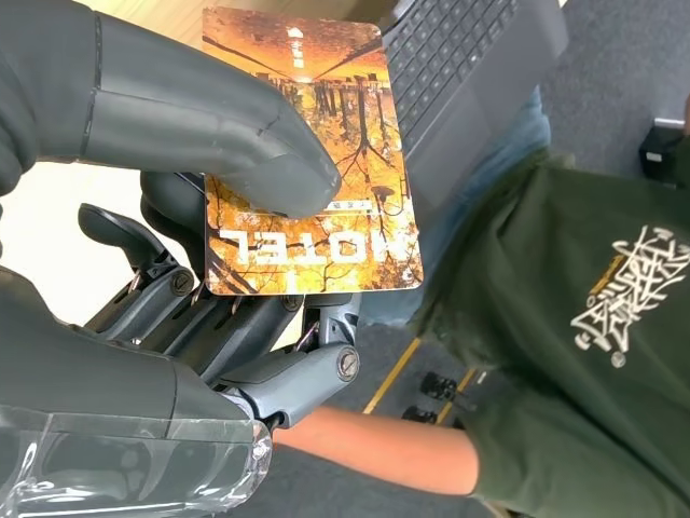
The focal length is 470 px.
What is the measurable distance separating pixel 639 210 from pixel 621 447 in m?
0.331

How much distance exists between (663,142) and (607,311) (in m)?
2.701

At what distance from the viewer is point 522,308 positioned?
673 mm

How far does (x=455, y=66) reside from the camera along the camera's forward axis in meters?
0.504

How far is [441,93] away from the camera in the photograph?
19.83 inches

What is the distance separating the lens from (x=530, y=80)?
0.593m

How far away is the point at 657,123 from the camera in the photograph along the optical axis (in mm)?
2813

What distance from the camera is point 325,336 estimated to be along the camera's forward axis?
0.433ft

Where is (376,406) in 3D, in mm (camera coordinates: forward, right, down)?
(1952, 131, 619)

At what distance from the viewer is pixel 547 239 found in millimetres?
712

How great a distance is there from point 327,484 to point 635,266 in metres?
1.603

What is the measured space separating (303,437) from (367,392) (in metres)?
1.474

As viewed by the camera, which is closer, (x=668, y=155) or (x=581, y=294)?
(x=581, y=294)

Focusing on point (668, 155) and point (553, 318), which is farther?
point (668, 155)

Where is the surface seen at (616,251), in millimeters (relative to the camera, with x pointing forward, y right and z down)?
(656, 372, -9)

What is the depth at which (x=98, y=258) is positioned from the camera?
1.165 ft

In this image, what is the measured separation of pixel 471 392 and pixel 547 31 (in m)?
2.028

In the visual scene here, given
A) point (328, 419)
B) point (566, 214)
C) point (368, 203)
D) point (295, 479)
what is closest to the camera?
point (368, 203)

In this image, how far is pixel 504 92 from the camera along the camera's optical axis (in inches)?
22.42

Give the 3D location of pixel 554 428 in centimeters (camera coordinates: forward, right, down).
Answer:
(55.5, 24.6, 20.0)

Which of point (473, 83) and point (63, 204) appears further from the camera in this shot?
point (473, 83)

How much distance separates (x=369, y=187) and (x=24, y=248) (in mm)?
302

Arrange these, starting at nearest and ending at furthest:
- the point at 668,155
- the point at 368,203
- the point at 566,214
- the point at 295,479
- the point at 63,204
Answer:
the point at 368,203, the point at 63,204, the point at 566,214, the point at 295,479, the point at 668,155
